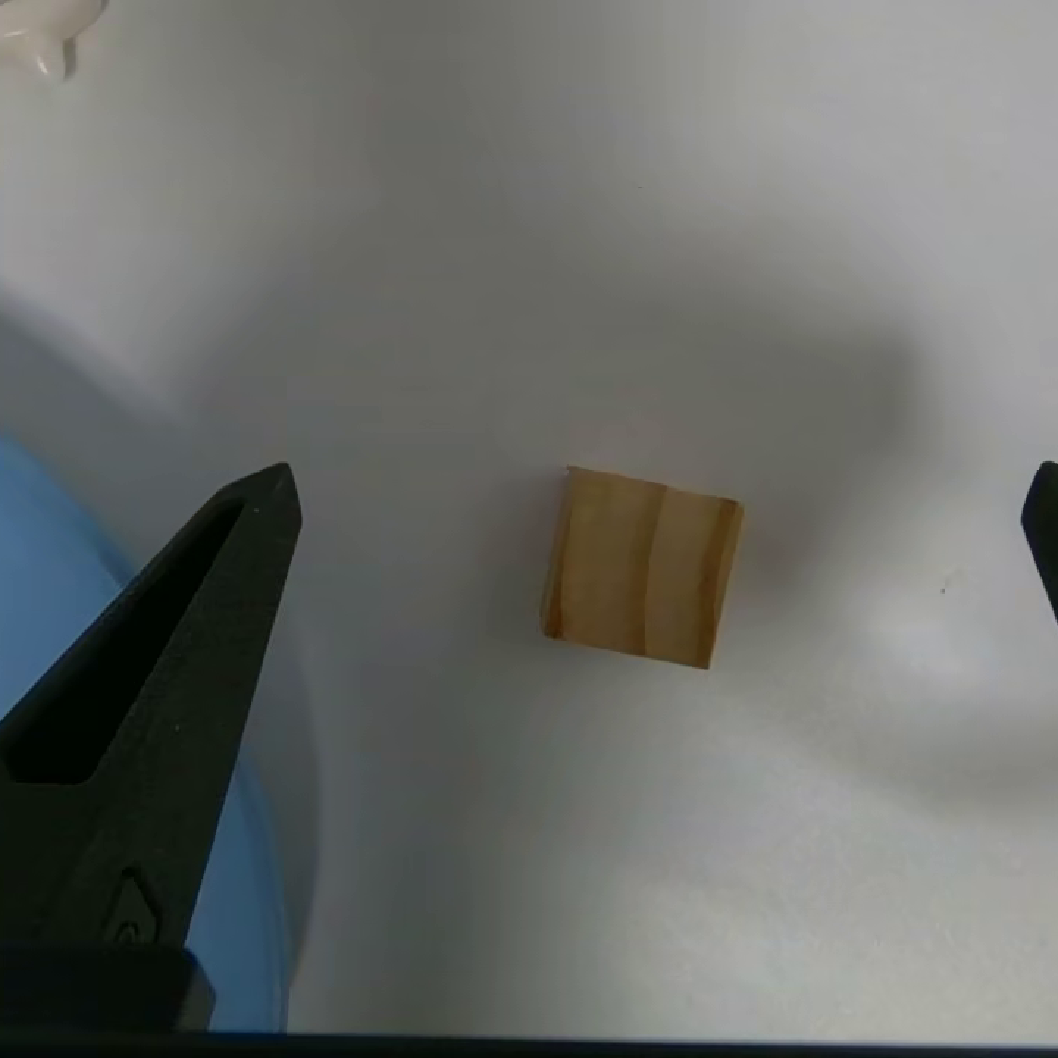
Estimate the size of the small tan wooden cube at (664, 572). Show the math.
Physical span ≈ 2.5 cm
Edges: (554, 550), (726, 585)
Apparent span = √((726 - 554)² + (585 - 550)²) = 176 px
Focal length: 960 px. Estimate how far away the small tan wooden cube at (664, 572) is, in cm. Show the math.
Depth = focal length · physical span / apparent span = 960 · 2.5 / 176 = 13.6 cm
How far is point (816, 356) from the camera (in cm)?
16.2
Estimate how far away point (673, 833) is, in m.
0.17
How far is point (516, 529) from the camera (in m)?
0.16
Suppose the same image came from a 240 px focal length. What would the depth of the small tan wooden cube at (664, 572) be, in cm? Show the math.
Depth = focal length · physical span / apparent span = 240 · 2.5 / 176 = 3.4 cm
